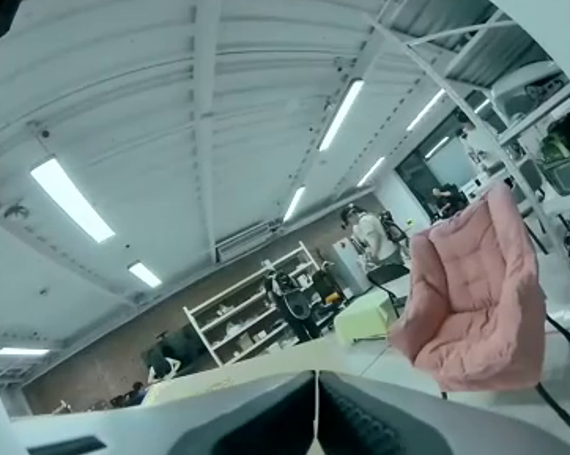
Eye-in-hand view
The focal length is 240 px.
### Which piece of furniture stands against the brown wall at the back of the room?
A white shelving unit

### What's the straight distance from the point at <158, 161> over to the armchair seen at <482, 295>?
10.1 feet.

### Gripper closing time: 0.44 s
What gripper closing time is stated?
0.44 s

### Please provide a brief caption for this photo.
Tilted view of a workshop interior

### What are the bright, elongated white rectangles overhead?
They are ceiling lights that are switched on.

